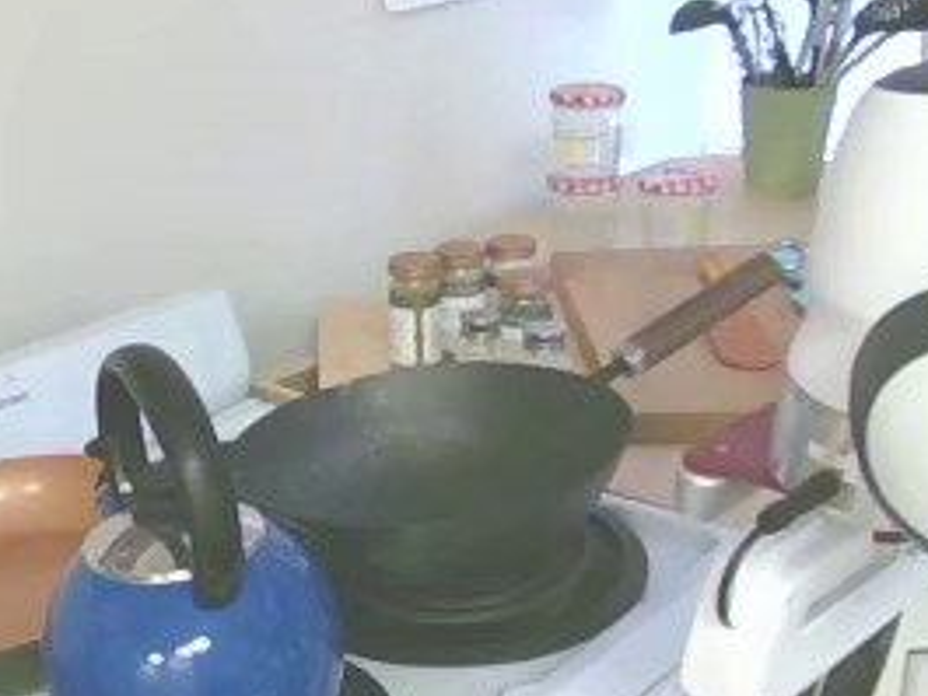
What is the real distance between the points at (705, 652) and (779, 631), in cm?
3.2
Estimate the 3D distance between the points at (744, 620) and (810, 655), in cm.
5.3
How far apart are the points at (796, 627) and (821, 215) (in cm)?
16.4
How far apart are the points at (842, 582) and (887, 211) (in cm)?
16.1
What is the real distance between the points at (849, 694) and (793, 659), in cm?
11.9
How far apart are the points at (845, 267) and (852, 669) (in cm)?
22.8
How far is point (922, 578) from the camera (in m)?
0.62
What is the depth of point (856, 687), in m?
0.65
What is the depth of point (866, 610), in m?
0.59
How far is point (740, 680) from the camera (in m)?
0.54
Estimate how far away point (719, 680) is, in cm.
55.1
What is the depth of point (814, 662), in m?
0.57
